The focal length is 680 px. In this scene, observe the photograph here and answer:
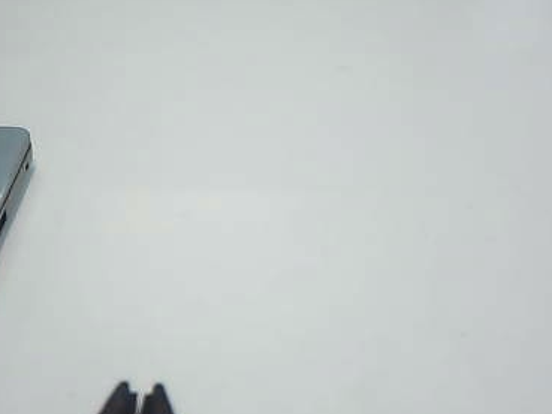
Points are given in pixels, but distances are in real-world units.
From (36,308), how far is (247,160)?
5.65 inches

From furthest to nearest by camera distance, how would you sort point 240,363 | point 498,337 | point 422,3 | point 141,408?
point 422,3 > point 498,337 > point 240,363 > point 141,408

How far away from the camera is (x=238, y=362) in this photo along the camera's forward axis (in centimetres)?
27.0

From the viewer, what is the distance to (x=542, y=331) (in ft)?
0.97

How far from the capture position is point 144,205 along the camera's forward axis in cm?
34.0

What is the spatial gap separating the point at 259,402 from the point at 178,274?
73 millimetres

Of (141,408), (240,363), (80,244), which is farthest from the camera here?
(80,244)

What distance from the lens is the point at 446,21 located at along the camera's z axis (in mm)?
537

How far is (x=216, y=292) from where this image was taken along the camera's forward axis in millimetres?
298

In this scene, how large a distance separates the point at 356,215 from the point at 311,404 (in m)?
0.11

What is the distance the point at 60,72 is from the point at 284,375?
0.28m

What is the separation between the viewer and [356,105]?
42.9 cm

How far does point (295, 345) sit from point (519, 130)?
8.54 inches

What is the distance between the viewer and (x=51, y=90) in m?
0.42

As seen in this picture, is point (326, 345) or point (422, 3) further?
point (422, 3)

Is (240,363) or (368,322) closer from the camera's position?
(240,363)

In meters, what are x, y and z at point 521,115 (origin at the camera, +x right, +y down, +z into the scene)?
(0.148, -0.056, 0.430)

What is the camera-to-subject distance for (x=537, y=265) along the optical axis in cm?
32.6

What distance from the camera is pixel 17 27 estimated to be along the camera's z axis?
495mm

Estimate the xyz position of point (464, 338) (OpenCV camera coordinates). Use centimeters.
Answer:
(7.5, 5.2, 28.9)

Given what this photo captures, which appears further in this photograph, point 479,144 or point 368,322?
point 479,144

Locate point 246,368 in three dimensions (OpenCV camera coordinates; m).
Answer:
(-0.012, 0.062, 0.268)

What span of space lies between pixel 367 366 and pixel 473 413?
0.04m
